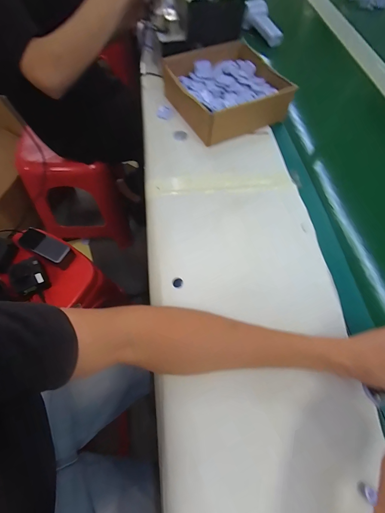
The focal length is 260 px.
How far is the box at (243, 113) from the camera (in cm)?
54.2
